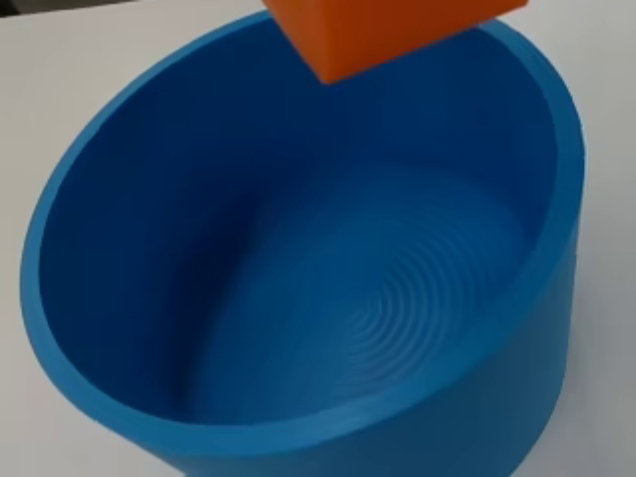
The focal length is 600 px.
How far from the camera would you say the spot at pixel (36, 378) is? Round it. 28 centimeters.
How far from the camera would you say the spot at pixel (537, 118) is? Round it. 17 centimeters.
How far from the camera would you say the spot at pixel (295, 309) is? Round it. 26 centimeters.
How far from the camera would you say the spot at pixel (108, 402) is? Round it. 15 centimeters.
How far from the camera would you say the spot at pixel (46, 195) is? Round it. 20 centimeters.
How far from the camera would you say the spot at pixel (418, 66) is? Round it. 22 centimeters.
